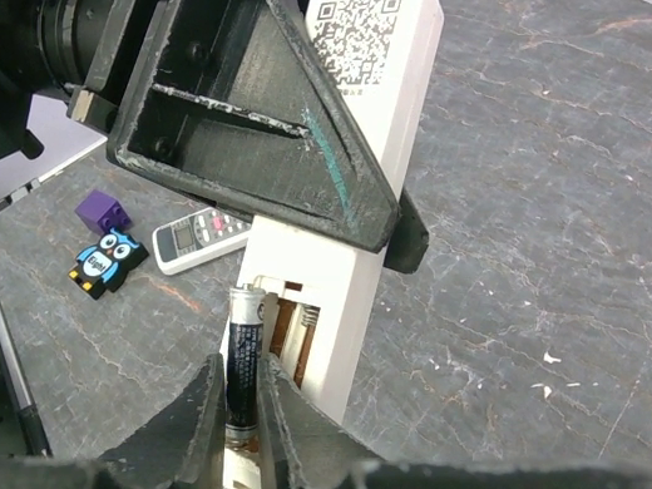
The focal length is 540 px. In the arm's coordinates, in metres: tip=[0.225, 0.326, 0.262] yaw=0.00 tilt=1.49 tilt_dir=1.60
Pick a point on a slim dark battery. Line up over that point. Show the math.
Slim dark battery: at (247, 297)
Going straight down, the gripper lands at: (241, 363)
Error right in the image ≈ 0.006 m
Error up in the image ≈ 0.008 m
Image right, in the arm's axes = (cos(yaw), sin(yaw)) = (cos(0.00), sin(0.00)) = (1.000, 0.000)
Image up, in the arm's axes = (-sin(yaw), cos(yaw)) = (0.000, 1.000)
Move = error right × image right + error up × image up = 0.006 × (1.000, 0.000) + 0.008 × (0.000, 1.000) = (0.006, 0.008) m
New position = tip + move = (0.225, 0.326) + (0.006, 0.008) = (0.231, 0.334) m
Distance to move = √(0.006² + 0.008²) = 0.010 m
Lined up before the move (within 0.02 m)? 0.010 < 0.02, so yes
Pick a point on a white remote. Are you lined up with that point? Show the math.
White remote: at (207, 235)
Going straight down, the gripper lands at: (241, 363)
Error right in the image ≈ -0.099 m
Error up in the image ≈ 0.263 m
Image right, in the arm's axes = (cos(yaw), sin(yaw)) = (cos(0.00), sin(0.00)) = (1.000, 0.000)
Image up, in the arm's axes = (-sin(yaw), cos(yaw)) = (0.000, 1.000)
Move = error right × image right + error up × image up = -0.099 × (1.000, 0.000) + 0.263 × (0.000, 1.000) = (-0.099, 0.263) m
New position = tip + move = (0.225, 0.326) + (-0.099, 0.263) = (0.126, 0.589) m
Distance to move = √((-0.099)² + 0.263²) = 0.281 m
Lined up (within 0.02 m)? 0.281 ≥ 0.02, so no
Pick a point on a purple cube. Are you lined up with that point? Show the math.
Purple cube: at (99, 210)
Going straight down, the gripper lands at: (241, 363)
Error right in the image ≈ -0.211 m
Error up in the image ≈ 0.310 m
Image right, in the arm's axes = (cos(yaw), sin(yaw)) = (cos(0.00), sin(0.00)) = (1.000, 0.000)
Image up, in the arm's axes = (-sin(yaw), cos(yaw)) = (0.000, 1.000)
Move = error right × image right + error up × image up = -0.211 × (1.000, 0.000) + 0.310 × (0.000, 1.000) = (-0.211, 0.310) m
New position = tip + move = (0.225, 0.326) + (-0.211, 0.310) = (0.014, 0.636) m
Distance to move = √((-0.211)² + 0.310²) = 0.375 m
Lined up (within 0.02 m)? 0.375 ≥ 0.02, so no
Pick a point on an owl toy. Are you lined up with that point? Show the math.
Owl toy: at (110, 257)
Going straight down, the gripper lands at: (241, 363)
Error right in the image ≈ -0.196 m
Error up in the image ≈ 0.256 m
Image right, in the arm's axes = (cos(yaw), sin(yaw)) = (cos(0.00), sin(0.00)) = (1.000, 0.000)
Image up, in the arm's axes = (-sin(yaw), cos(yaw)) = (0.000, 1.000)
Move = error right × image right + error up × image up = -0.196 × (1.000, 0.000) + 0.256 × (0.000, 1.000) = (-0.196, 0.256) m
New position = tip + move = (0.225, 0.326) + (-0.196, 0.256) = (0.029, 0.582) m
Distance to move = √((-0.196)² + 0.256²) = 0.322 m
Lined up (within 0.02 m)? 0.322 ≥ 0.02, so no
